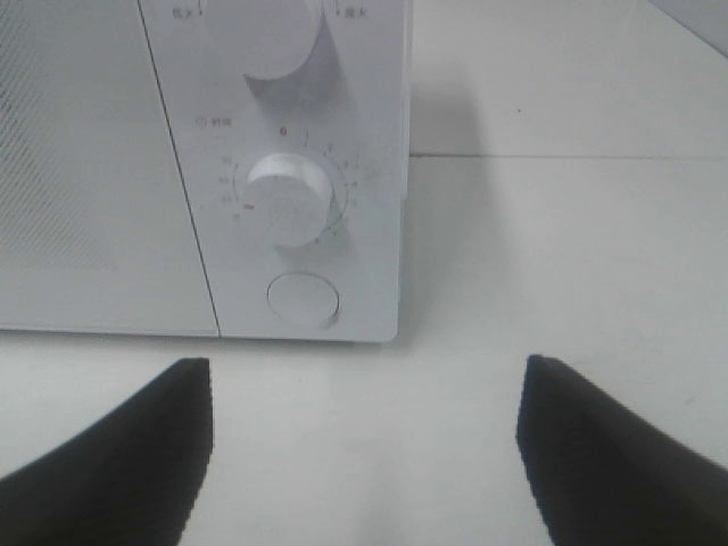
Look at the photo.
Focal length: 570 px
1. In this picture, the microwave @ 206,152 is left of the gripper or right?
For the microwave @ 206,152, it's left.
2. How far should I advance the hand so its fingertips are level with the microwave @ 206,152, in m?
0.132 m.
